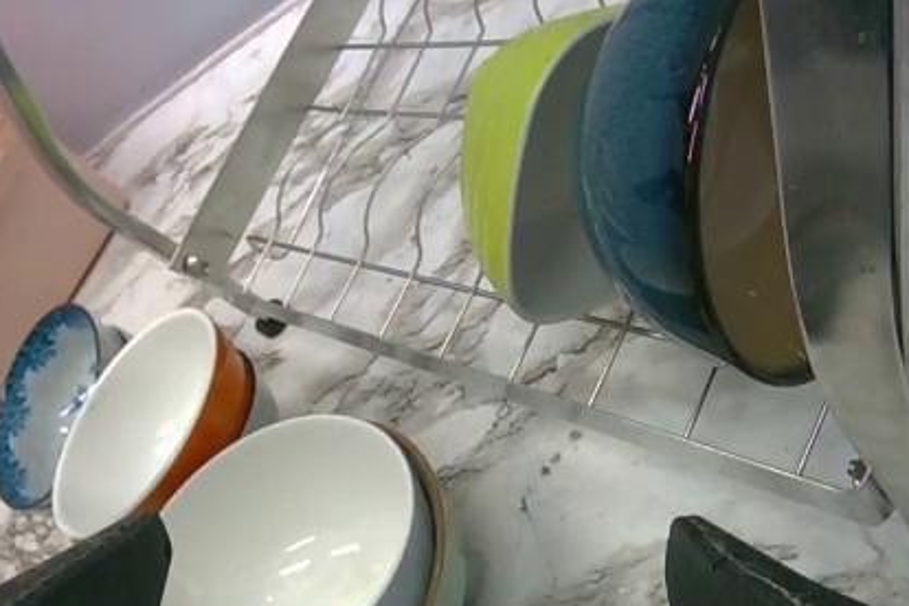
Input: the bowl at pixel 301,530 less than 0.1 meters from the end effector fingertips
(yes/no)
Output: no
